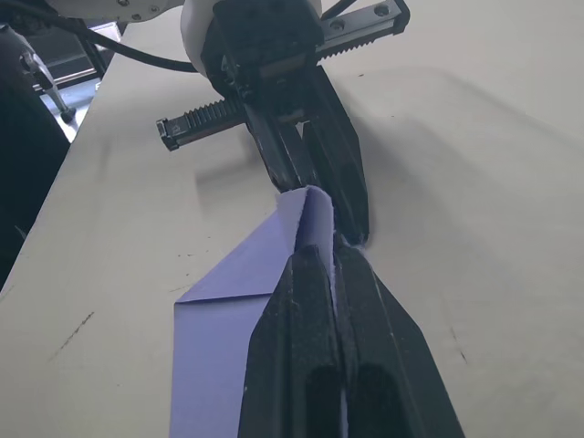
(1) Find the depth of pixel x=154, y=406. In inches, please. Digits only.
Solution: 4.4
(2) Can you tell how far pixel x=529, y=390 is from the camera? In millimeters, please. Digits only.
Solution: 97
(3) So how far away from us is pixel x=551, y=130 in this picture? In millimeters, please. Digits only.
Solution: 167
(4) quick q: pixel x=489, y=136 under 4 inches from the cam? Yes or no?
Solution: No.
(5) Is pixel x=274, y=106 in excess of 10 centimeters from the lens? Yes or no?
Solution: Yes.
